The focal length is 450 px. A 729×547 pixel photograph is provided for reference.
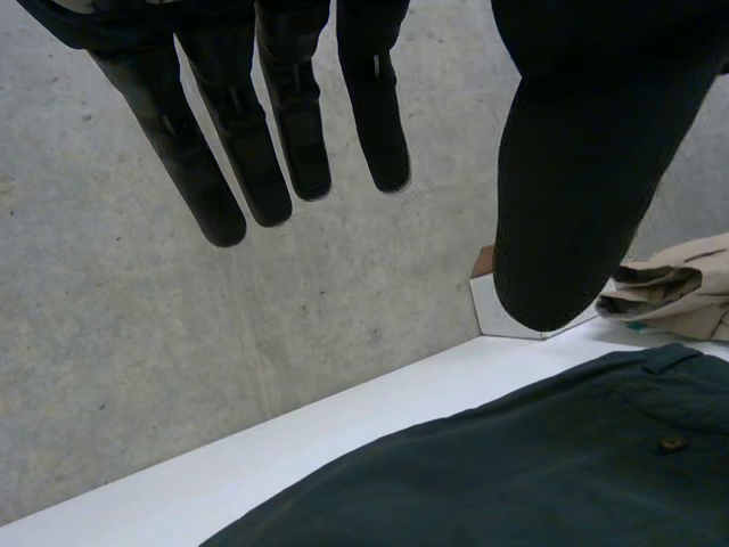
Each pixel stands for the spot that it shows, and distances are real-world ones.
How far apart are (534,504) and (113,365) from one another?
1.850ft

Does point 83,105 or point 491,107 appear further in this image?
point 491,107

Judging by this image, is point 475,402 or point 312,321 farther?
point 312,321

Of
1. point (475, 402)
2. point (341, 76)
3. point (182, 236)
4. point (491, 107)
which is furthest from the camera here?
point (491, 107)

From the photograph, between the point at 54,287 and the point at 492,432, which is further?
the point at 54,287

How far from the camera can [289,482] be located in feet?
1.483

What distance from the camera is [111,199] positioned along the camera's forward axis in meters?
0.617

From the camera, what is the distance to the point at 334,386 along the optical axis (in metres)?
0.742

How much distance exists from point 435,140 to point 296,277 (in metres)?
0.391

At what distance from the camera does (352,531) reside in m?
0.253

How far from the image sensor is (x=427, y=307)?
83.4cm

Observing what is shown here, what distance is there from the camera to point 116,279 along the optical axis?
61.3cm

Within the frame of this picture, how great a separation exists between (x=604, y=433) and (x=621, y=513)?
3.39 inches

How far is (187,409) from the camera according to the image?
25.23 inches

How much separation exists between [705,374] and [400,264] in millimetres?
519

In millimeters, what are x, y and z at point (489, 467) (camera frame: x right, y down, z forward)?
(81, 124, 290)

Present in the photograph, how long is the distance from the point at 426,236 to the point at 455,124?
24.3 centimetres

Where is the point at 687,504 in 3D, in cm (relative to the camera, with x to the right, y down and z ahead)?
(16.9, 11.9, 23.2)

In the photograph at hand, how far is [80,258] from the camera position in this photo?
0.596 meters

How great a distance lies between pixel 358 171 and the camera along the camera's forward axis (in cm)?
79.0

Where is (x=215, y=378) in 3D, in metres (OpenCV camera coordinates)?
(-0.222, 0.151, 0.661)

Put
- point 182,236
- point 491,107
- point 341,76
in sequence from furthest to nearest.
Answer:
point 491,107 → point 341,76 → point 182,236

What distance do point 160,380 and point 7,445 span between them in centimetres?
18.3
